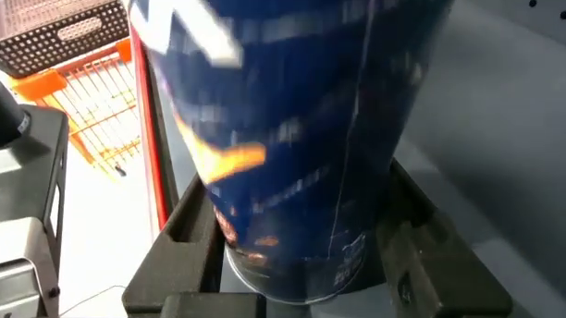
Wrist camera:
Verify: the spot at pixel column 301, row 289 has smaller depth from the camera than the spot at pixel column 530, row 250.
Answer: yes
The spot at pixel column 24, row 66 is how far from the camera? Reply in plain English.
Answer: Looks like 54.2 cm.
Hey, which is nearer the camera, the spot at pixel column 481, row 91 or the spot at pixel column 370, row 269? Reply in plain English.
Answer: Pretty sure it's the spot at pixel column 370, row 269.
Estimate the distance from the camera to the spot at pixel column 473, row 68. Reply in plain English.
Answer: 22.5 cm or so.
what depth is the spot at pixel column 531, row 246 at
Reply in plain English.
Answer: That's 14.1 cm.
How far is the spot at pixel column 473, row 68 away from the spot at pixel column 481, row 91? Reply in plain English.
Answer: 2.8 cm or so.
